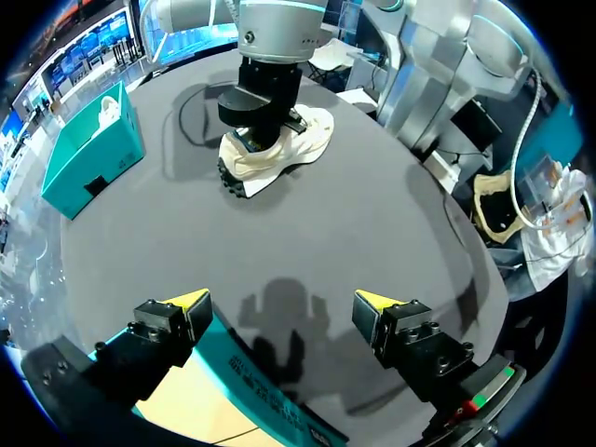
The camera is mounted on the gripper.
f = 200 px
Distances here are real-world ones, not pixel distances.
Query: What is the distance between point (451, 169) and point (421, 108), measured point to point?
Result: 47.9 centimeters
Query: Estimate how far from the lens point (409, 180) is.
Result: 42.1 centimeters
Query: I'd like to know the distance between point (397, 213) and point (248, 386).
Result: 40.1 centimeters
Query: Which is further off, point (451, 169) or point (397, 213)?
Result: Point (451, 169)
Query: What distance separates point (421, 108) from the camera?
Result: 56.3 centimeters
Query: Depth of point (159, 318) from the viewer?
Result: 5.5 centimeters
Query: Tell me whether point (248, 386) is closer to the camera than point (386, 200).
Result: Yes
